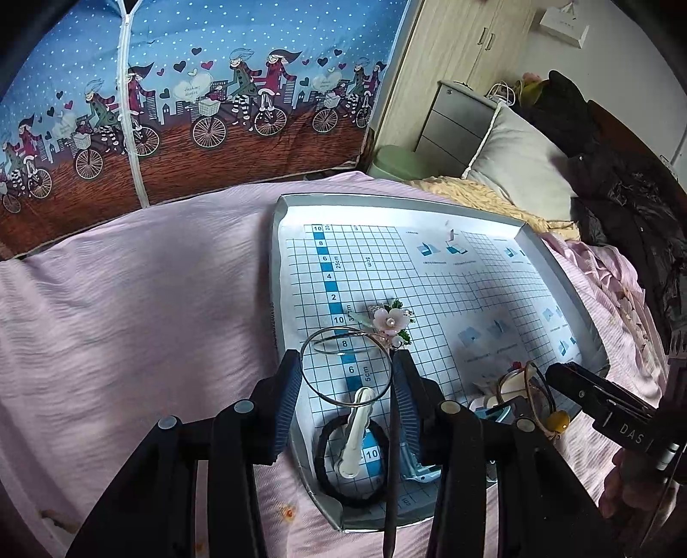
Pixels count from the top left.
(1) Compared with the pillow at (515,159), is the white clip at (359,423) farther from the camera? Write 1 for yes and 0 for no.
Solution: 0
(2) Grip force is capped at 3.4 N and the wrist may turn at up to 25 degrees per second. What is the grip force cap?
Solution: The grip force is capped at 3.4 N.
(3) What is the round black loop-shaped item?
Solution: A black hair tie or band
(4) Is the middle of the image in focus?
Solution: Yes, the middle of the image is reasonably sharp.
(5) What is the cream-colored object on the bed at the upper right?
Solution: Pillow
